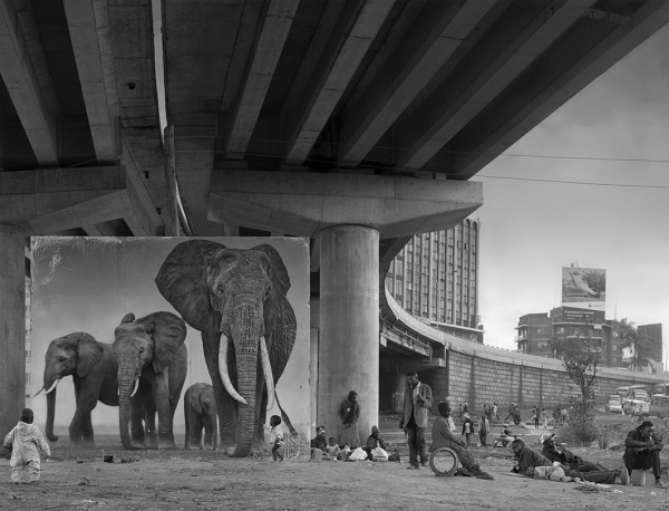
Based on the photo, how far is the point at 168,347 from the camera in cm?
2194

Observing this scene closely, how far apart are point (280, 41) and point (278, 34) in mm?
458

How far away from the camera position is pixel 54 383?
21641mm

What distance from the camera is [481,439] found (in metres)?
39.8

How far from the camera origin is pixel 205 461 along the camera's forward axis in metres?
21.1

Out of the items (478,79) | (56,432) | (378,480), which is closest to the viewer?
(378,480)

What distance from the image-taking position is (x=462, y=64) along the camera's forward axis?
26656 mm

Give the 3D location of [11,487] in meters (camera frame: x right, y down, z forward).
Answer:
(-4.40, 3.15, 16.02)

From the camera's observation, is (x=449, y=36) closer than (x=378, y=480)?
No

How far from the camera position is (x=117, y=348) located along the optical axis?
72.3 feet

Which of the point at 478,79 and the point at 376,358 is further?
the point at 376,358

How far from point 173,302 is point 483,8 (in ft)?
25.8

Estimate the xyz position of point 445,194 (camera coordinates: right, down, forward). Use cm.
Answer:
(315, -172, 3334)

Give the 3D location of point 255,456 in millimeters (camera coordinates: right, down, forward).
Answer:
(-1430, 3662, 21391)

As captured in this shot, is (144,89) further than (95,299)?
Yes

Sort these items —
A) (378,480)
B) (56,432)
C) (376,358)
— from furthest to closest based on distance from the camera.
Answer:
1. (376,358)
2. (56,432)
3. (378,480)

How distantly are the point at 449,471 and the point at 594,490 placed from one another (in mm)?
2309

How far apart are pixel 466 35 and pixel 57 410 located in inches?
410

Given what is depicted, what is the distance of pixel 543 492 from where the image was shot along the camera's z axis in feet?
53.2

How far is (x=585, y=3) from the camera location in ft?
69.2

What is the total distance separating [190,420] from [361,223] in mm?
12038

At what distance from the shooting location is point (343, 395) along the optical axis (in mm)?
31594

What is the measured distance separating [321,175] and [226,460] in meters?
13.0
